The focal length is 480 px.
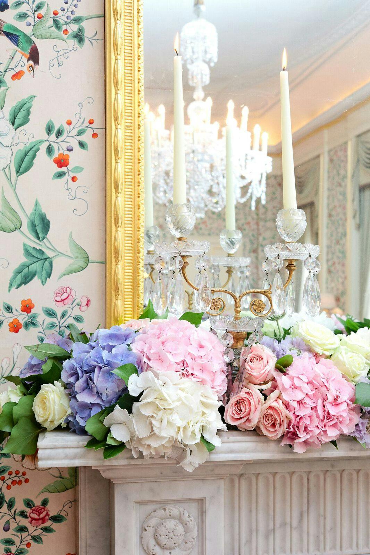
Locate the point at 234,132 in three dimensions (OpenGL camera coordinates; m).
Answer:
(0.10, 0.29, -0.98)

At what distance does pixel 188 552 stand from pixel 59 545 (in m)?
0.29

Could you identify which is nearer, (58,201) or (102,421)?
(102,421)

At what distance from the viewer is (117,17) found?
2.98 ft

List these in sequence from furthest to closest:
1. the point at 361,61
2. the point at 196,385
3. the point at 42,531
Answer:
1. the point at 361,61
2. the point at 42,531
3. the point at 196,385

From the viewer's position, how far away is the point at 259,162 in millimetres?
988

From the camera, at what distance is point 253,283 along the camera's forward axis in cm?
99

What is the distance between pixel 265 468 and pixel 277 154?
0.60 metres

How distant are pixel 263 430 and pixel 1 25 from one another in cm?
85

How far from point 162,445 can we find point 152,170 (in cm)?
54

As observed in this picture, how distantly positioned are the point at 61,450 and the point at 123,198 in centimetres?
46

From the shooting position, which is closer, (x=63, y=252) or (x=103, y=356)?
(x=103, y=356)

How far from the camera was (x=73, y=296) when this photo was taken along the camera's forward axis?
0.92 metres

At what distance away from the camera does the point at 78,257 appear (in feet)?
3.02

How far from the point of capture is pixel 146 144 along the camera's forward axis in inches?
37.6

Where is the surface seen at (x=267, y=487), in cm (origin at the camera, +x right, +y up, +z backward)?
(14, -36, -83)

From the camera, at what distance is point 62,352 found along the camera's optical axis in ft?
2.52

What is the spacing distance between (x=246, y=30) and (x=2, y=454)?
3.16 ft

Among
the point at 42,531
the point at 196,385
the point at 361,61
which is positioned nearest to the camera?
the point at 196,385

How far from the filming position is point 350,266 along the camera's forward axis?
1.06 m

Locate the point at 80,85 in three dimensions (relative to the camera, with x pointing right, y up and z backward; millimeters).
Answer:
(-199, 366, -918)

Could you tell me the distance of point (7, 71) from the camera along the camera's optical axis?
0.90 meters

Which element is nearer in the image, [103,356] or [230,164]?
[103,356]
